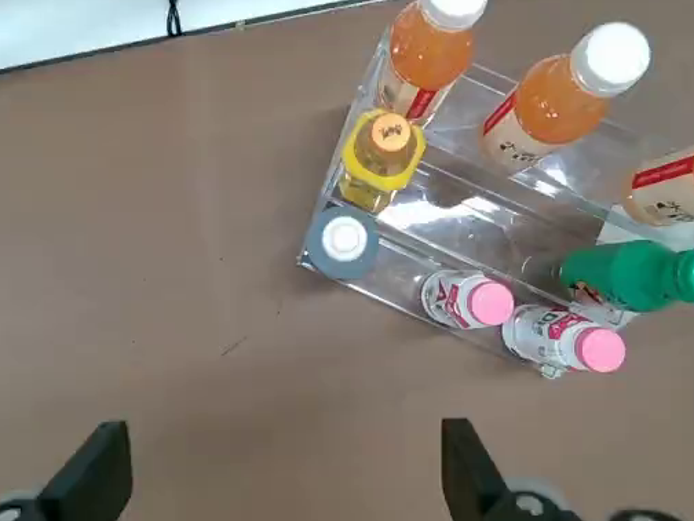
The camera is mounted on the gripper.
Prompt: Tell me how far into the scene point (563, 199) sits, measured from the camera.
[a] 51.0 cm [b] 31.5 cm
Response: [a]

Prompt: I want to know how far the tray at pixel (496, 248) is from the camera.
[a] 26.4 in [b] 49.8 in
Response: [a]

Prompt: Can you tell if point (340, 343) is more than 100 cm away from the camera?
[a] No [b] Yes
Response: [a]

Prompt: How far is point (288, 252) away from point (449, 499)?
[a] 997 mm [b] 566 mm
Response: [b]

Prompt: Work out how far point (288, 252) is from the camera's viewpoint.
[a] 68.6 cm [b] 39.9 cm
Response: [a]

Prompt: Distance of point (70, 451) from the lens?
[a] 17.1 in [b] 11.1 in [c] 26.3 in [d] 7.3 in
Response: [c]

